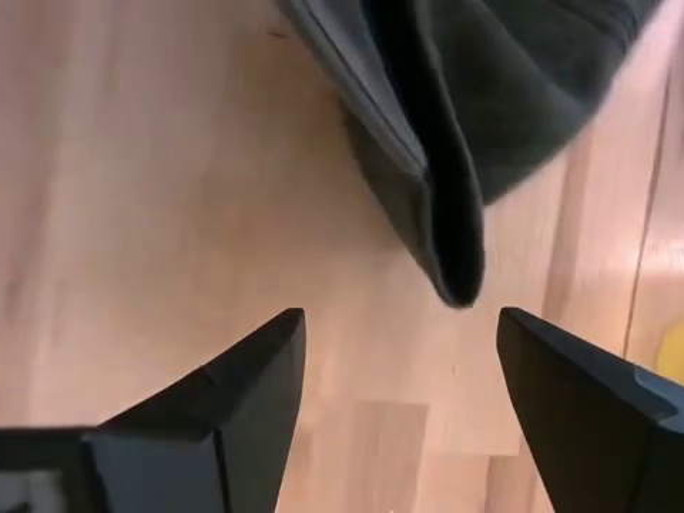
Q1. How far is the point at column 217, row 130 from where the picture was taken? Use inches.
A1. The camera is 6.1 inches from the point at column 217, row 130.

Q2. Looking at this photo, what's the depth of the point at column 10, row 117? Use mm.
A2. Maybe 143 millimeters.

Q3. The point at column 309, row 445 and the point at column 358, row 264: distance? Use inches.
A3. That's roughly 2.7 inches.

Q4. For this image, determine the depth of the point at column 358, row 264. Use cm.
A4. Close to 16.9 centimeters.

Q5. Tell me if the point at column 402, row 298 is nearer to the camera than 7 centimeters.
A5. no

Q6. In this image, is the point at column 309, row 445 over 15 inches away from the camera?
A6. no

